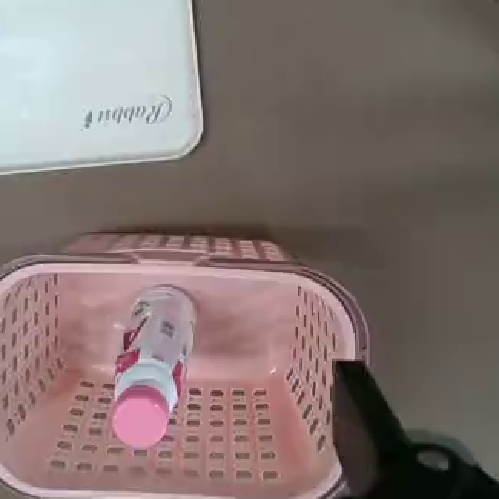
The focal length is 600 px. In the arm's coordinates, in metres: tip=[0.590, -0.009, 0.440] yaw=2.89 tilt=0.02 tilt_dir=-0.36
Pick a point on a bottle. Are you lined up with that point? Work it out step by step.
Bottle: at (148, 369)
Going straight down, the gripper lands at: (203, 171)
Offset right in the picture ~ -0.037 m
Offset up in the picture ~ -0.127 m
Picture right, in the arm's axes = (cos(yaw), sin(yaw)) = (cos(2.89), sin(2.89)) = (-0.969, 0.249)
Picture up, in the arm's axes = (-sin(yaw), cos(yaw)) = (-0.249, -0.969)
Move = offset right * picture right + offset up * picture up = -0.037 * (-0.969, 0.249) + (-0.127) * (-0.249, -0.969) = (0.067, 0.114) m
Goal = tip + move = (0.590, -0.009) + (0.067, 0.114) = (0.657, 0.105) m
Distance to move = sqrt(0.067**2 + 0.114**2) = 0.132 m
Lined up (within 0.02 m)? 0.132 >= 0.02, so no
